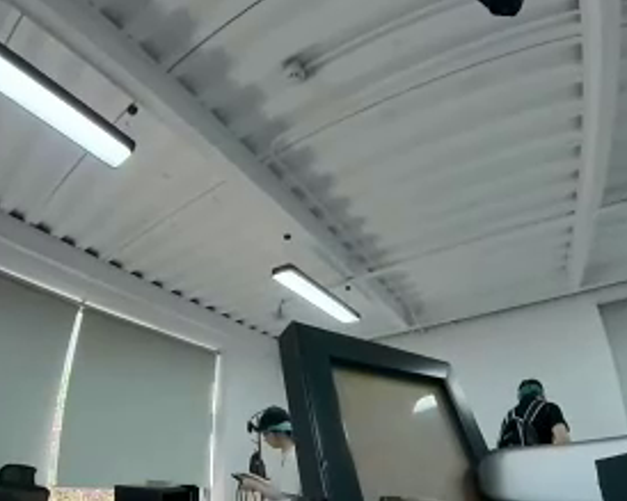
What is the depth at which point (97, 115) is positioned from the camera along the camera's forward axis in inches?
61.66

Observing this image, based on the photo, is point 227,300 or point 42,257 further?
point 227,300

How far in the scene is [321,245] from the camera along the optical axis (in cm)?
271.3

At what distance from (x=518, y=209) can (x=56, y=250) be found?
3.999 meters

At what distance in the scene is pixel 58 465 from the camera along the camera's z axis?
2.297 m

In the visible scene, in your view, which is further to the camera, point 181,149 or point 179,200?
point 179,200

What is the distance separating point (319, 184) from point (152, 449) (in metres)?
3.145

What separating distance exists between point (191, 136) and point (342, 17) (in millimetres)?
949

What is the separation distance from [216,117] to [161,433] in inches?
125.94

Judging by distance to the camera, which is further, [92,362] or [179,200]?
[92,362]

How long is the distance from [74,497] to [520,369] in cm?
481.6

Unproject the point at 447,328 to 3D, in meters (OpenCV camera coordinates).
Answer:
(1.712, 0.951, 4.115)

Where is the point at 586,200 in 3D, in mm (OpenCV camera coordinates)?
(2010, -479, 2191)

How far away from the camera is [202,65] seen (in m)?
1.748

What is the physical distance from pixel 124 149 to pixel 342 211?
1568 millimetres

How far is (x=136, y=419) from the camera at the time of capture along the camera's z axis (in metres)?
3.116

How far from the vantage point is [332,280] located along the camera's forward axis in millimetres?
3602

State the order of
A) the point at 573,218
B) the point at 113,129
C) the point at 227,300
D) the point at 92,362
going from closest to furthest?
the point at 113,129 → the point at 573,218 → the point at 92,362 → the point at 227,300

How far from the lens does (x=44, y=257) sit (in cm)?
272.5

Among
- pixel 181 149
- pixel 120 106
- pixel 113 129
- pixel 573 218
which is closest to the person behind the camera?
pixel 113 129

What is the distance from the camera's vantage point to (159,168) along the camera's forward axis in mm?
2303

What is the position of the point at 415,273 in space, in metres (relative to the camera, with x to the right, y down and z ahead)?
(1.036, 0.212, 3.439)

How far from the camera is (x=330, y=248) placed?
2.824 m
